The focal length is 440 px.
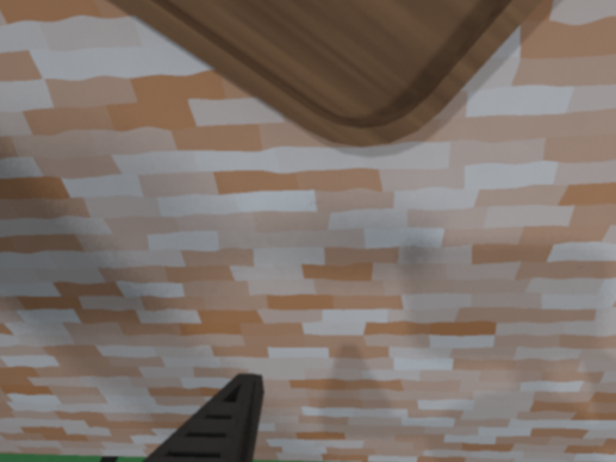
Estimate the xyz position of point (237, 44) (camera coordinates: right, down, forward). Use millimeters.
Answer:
(-23, -61, 146)

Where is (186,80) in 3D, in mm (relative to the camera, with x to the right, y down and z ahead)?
(-43, -54, 158)

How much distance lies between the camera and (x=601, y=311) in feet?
0.675

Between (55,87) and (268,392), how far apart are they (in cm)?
19.8

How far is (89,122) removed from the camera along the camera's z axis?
0.172 meters

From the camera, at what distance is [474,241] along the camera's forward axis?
188 millimetres

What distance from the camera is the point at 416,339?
23.1cm

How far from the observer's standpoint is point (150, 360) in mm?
264

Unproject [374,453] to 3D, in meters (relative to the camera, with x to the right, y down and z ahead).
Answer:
(0.047, 0.156, 0.308)

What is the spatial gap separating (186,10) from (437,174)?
0.106 m

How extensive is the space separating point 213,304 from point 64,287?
0.250ft

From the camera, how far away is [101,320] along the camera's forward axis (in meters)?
0.245

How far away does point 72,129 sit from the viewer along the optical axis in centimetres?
17.5

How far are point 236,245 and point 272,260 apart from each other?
0.058 ft

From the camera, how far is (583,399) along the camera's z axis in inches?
9.80

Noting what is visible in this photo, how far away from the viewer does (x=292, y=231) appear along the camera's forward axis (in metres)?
0.195
